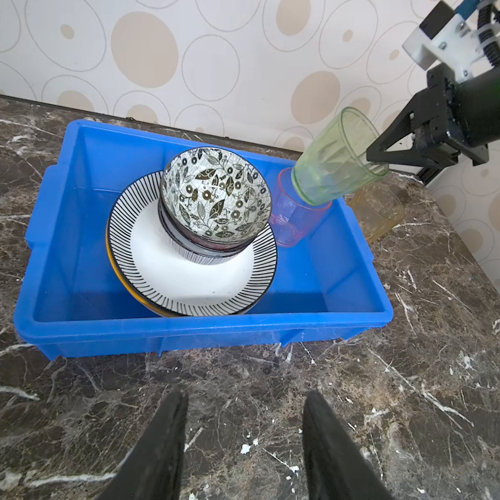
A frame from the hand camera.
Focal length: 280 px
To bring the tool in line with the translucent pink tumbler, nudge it right.
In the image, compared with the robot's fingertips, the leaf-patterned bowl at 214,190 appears higher.
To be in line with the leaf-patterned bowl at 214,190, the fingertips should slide 31 mm left.
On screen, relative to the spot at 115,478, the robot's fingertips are higher.
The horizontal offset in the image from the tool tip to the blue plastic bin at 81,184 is 191 mm left.
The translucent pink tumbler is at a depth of 394 mm.
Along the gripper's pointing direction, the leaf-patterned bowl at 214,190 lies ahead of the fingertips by 277 mm.
